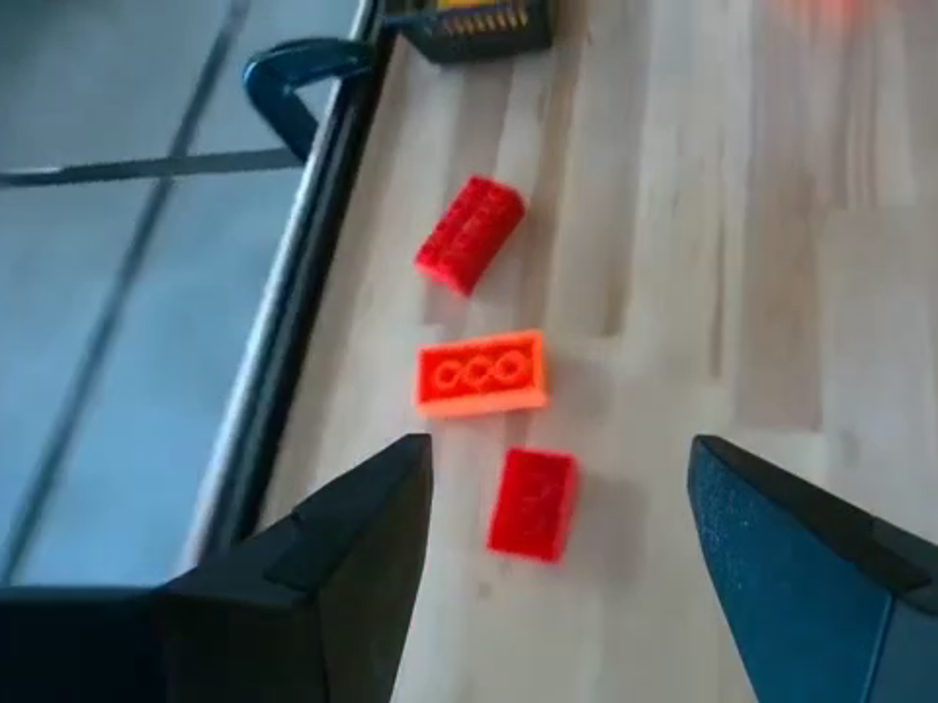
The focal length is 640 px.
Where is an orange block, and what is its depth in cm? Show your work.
Location: (481, 373)
Endpoints: (416, 382), (544, 367)
Span in the image = √((544 − 416)² + (382 − 367)²) = 129 px
Actual span ≈ 6.6 cm
Distance from the camera = focal length × actual span / span in the image = 640 × 6.6 / 129 = 32.7 cm
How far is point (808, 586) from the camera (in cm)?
7.4
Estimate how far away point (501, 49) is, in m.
0.412
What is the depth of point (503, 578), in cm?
28.9
